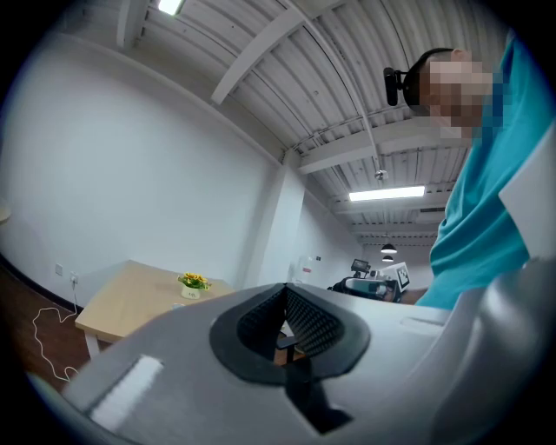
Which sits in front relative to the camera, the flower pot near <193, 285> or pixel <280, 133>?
The flower pot near <193, 285>.
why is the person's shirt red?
The shirt isn't red, it's teal.
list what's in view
Wooden table, potted yellow flowers, white wall, ceiling light, person in teal, dark gripper, white cable
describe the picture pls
A wide-angle view past a dark gripper over a pale surface shows a wooden table with potted yellow flowers by a white wall, and a person in a teal top on the right.
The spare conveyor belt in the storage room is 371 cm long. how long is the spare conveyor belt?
371 cm
